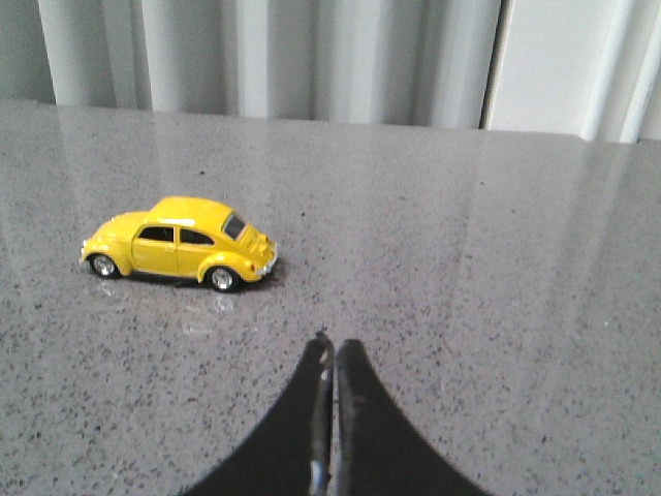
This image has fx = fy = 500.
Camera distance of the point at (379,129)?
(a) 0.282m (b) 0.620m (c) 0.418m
(b) 0.620m
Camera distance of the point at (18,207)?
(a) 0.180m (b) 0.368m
(b) 0.368m
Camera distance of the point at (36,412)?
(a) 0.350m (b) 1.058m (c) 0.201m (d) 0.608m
(c) 0.201m
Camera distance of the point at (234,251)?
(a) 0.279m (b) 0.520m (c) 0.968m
(a) 0.279m
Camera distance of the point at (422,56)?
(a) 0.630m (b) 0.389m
(a) 0.630m
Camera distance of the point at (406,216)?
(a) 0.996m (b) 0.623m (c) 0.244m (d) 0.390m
(d) 0.390m
